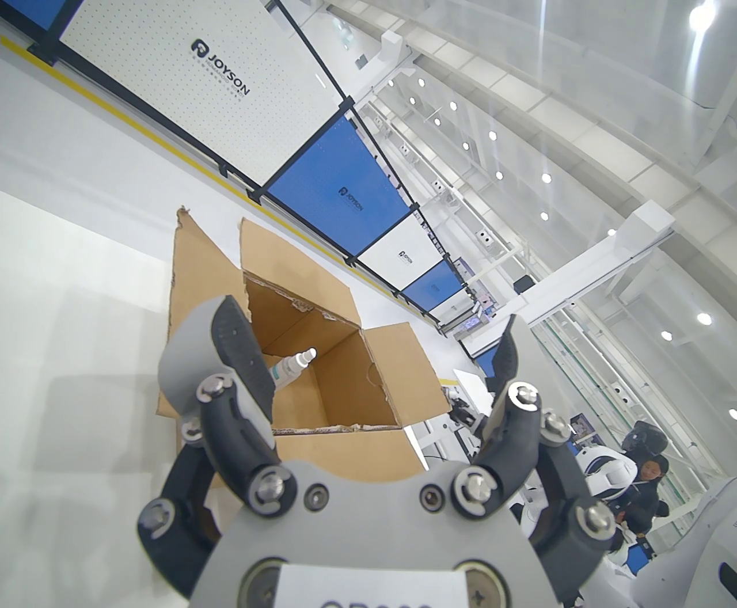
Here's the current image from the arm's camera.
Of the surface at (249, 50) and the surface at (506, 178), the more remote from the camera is the surface at (506, 178).
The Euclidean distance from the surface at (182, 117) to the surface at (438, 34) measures seven hundred thirty centimetres.
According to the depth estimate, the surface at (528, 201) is six hundred seventy-three centimetres from the camera.
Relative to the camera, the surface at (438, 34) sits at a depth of six hundred fourteen centimetres.
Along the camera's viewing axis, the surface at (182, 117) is one hundred seventy-five centimetres out.
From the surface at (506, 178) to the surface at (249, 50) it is six hundred eighty-nine centimetres.
